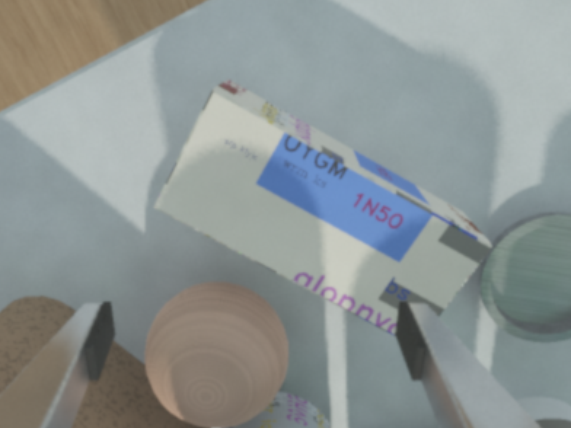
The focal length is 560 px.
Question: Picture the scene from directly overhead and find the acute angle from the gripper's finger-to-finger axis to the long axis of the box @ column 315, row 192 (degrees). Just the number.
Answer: 28

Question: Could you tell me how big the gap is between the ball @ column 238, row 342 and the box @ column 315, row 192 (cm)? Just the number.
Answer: 1.8

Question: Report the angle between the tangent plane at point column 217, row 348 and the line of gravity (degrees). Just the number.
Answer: 54

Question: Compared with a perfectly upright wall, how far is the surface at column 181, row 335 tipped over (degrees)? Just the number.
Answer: 41

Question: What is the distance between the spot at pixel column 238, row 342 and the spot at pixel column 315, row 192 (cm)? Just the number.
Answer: 6.0

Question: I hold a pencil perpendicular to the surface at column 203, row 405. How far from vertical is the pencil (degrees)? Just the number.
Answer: 9

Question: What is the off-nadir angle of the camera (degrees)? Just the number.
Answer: 18

